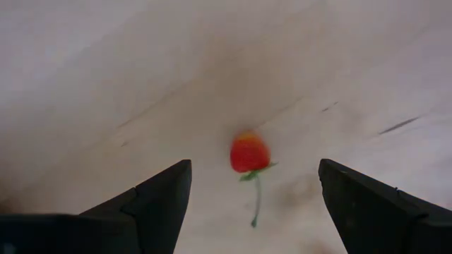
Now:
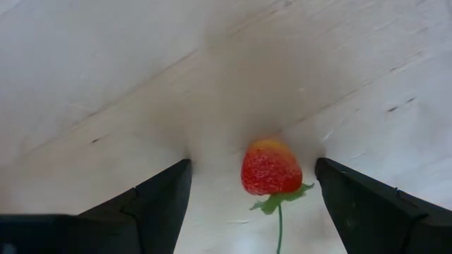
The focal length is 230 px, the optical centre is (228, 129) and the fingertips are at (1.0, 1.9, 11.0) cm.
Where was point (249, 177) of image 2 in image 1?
[234, 158]
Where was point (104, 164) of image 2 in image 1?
[129, 160]
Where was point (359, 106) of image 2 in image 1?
[303, 108]
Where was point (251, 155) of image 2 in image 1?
[236, 144]
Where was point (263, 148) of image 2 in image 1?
[243, 139]
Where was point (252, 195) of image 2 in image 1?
[238, 173]
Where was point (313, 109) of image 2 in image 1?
[275, 112]
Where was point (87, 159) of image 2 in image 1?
[118, 157]
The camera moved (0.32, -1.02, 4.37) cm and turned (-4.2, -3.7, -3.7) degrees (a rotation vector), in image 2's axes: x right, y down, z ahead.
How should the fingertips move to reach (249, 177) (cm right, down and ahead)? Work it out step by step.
Match in image 1: (234, 158)
Lens distortion: small
Corrected for the turn = (234, 158) rotated by (4.2, 3.7, 3.7) degrees = (247, 142)
Disparity in y = 142 − 177 = -35 px
Pixels from centre = 142 − 129 = 13 px
Depth = (focal length × move down − pixels from centre × move ahead) ÷ disparity = (230 × (-1.02) − 13 × 4.37) ÷ (-35) = (-234.6 − 56.81) ÷ (-35) = -291.41 ÷ (-35) = 8.3 cm
Right of the camera = (x − centre x) × depth ÷ focal length = (249 − 228) × 8.3 ÷ 230 = 0.8 cm
Down from the camera = (y − centre y) × depth ÷ focal length = (177 − 129) × 8.3 ÷ 230 = 1.7 cm
From the fingertips = (right, down, depth) − fingertips = (0.8, 1.7, 8.3) − (1.0, 1.9, 11.0) = (-0.2, -0.2, -2.7) cm
Would closing now pinch that exact spot? maybe
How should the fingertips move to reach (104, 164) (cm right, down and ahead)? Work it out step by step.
Match in image 1: (129, 160)
Lens distortion: small
Corrected for the turn = (129, 160) rotated by (4.2, 3.7, 3.7) degrees = (145, 137)
Disparity in x = 145 − 104 = 41 px
Pixels from centre = 145 − 228 = -83 px
Depth = (focal length × move right − pixels from centre × move ahead) ÷ disparity = (230 × 0.32 − (-83) × 4.37) ÷ 41 = (73.6 − (-362.71)) ÷ 41 = 436.31 ÷ 41 = 10.6 cm
Right of the camera = (x − centre x) × depth ÷ focal length = (104 − 228) × 10.6 ÷ 230 = -5.7 cm
Down from the camera = (y − centre y) × depth ÷ focal length = (164 − 129) × 10.6 ÷ 230 = 1.6 cm
From the fingertips = (right, down, depth) − fingertips = (-5.7, 1.6, 10.6) − (1.0, 1.9, 11.0) = (-6.7, -0.3, -0.4) cm
Would closing now pinch that exact spot? no
